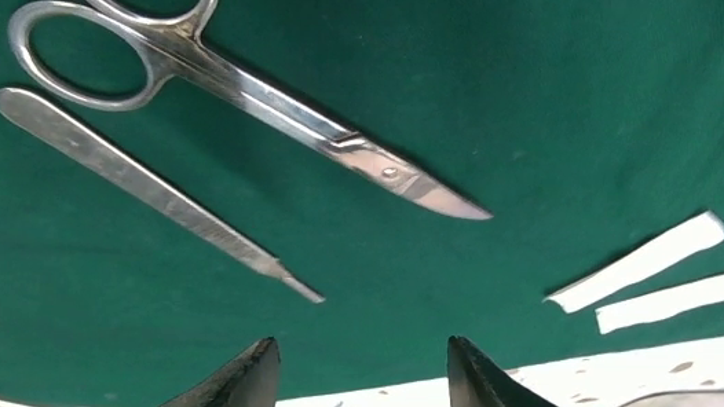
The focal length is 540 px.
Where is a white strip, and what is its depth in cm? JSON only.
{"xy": [701, 233], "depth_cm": 20.2}
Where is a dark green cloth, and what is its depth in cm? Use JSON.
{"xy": [611, 79], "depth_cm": 13.5}
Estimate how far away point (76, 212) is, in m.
0.152
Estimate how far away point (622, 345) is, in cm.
29.7
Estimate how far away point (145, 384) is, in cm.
26.1
